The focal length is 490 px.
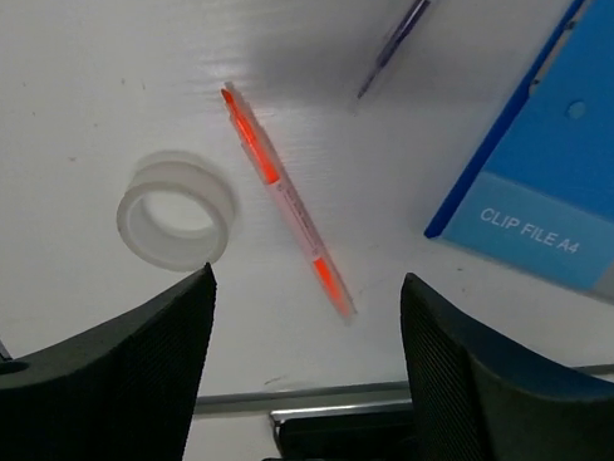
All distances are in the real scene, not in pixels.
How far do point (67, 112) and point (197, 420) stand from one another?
0.214 metres

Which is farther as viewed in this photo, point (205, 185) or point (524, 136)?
point (205, 185)

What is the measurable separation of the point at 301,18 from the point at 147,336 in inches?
5.46

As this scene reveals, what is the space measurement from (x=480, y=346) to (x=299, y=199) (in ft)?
0.508

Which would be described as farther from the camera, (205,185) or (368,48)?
(205,185)

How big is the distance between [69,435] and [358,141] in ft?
0.559

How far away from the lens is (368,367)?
12.01 inches

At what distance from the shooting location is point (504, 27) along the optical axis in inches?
7.29

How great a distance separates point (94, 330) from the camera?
0.098 metres

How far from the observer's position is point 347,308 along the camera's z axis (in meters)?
0.275

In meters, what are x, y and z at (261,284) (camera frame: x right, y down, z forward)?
(-0.024, 0.029, 0.267)

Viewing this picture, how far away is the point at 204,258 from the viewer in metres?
0.246

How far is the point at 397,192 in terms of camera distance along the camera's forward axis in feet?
0.758

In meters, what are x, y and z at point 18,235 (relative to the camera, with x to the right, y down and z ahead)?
(-0.147, 0.002, 0.254)

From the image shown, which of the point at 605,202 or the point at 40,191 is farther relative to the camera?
the point at 40,191

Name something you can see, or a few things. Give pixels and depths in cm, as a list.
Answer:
- orange pen (283, 199): 23.4 cm

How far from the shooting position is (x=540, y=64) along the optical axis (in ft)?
0.631

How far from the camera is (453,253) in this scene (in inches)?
9.89
